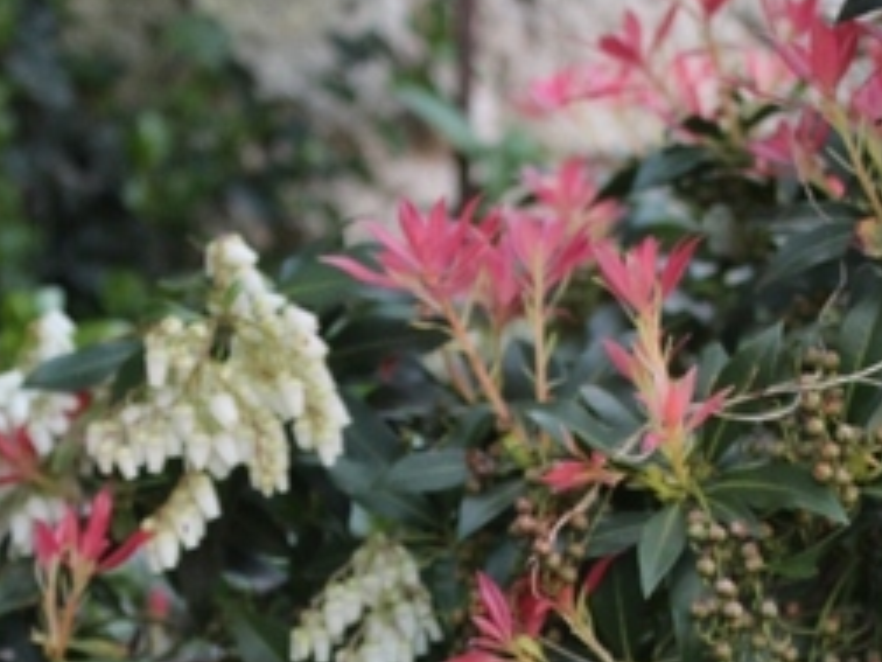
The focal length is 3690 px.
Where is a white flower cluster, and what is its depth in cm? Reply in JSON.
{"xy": [222, 401], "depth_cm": 141.2}
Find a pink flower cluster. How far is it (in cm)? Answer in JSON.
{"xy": [743, 71], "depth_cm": 151.6}
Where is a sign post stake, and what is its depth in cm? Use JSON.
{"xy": [467, 33], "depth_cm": 250.2}
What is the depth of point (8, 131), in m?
2.521
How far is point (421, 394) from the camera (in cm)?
150.8
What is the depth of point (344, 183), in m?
2.683
